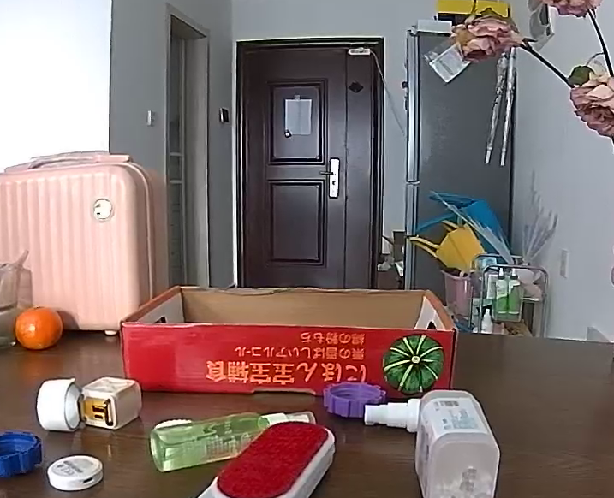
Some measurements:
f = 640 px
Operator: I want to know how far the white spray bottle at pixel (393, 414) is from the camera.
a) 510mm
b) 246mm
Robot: a
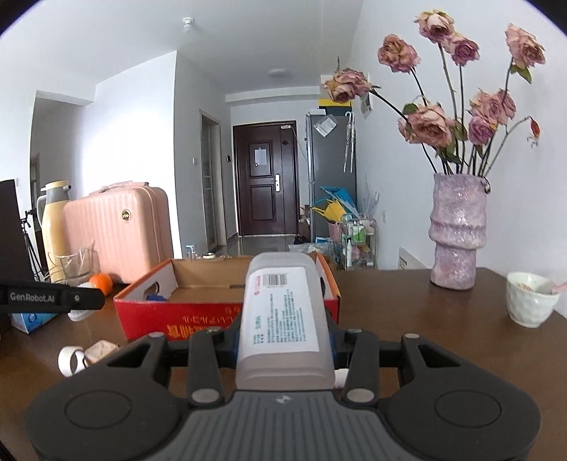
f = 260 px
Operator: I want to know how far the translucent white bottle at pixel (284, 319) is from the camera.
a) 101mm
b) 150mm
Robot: a
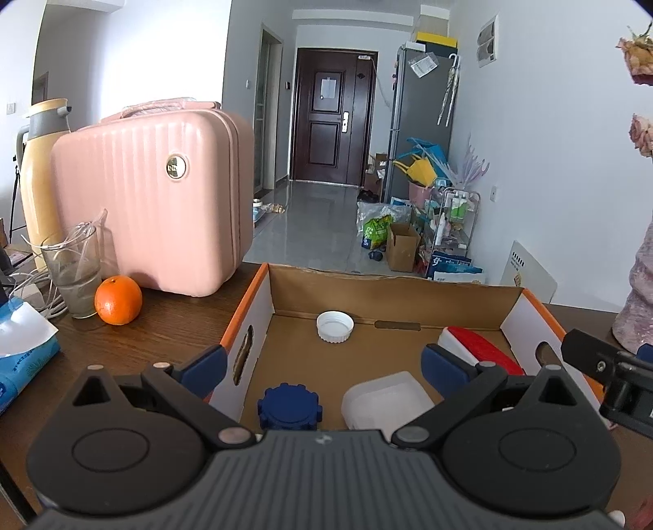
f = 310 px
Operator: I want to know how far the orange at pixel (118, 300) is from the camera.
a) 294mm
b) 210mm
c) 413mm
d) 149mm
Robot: a
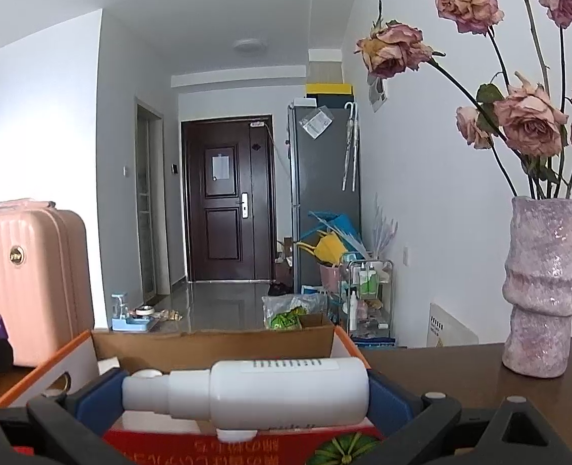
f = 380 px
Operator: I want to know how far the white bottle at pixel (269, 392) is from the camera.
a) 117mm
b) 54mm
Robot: a
